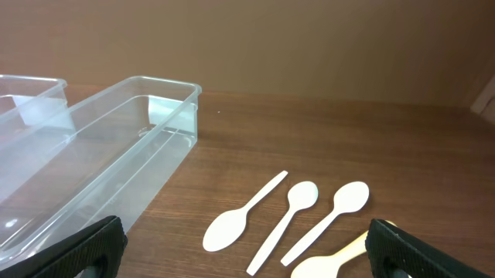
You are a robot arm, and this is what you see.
left or right for the white plastic spoon seen at column 303, row 192 right
How far ahead of the fingertips is the white plastic spoon seen at column 303, row 192, measured along the gripper's pointing direction, in centimeters? Number only. 21.8
